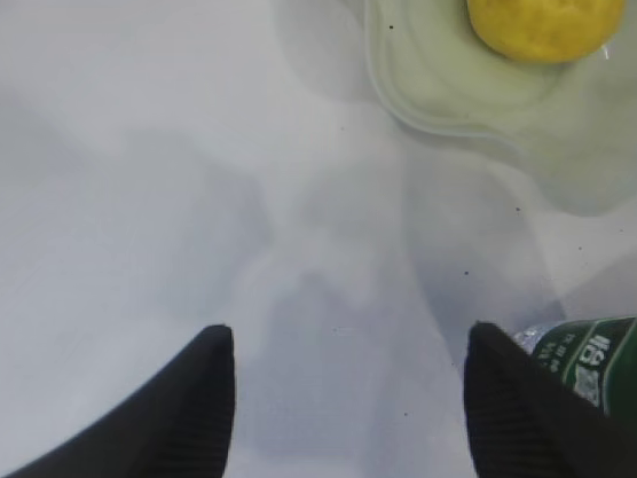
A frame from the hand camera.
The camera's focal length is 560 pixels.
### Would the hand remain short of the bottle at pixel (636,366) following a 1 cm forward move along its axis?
Yes

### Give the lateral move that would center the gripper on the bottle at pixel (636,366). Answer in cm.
7.9 cm to the right

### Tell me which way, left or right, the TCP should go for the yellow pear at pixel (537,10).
Right

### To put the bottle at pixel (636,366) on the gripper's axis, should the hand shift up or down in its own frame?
Down

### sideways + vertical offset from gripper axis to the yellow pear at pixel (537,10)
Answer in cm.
7.3 cm to the right and 6.8 cm up

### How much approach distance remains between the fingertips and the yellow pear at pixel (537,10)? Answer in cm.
13.2 cm

